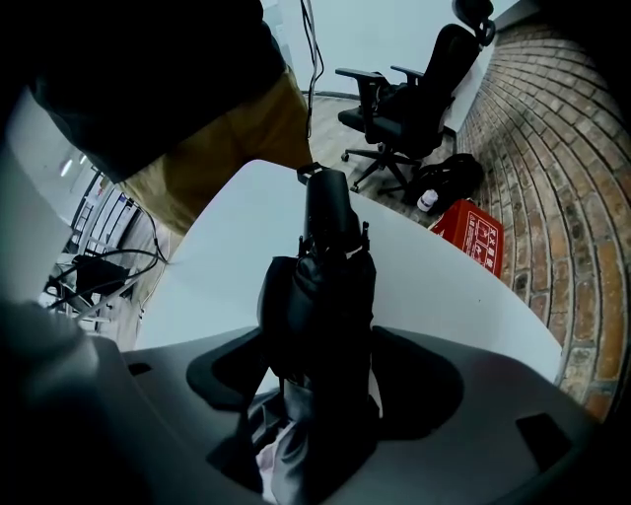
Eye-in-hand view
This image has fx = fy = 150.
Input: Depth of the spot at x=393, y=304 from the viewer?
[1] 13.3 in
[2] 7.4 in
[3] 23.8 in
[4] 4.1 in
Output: [4]
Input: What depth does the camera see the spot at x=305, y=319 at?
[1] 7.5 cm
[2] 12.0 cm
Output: [1]
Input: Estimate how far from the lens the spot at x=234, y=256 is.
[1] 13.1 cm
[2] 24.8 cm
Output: [1]
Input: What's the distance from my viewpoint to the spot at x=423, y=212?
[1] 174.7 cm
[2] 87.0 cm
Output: [2]
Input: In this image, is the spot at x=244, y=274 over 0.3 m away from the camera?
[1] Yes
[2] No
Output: [2]
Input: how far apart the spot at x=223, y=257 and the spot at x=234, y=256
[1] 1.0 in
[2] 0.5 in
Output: [2]
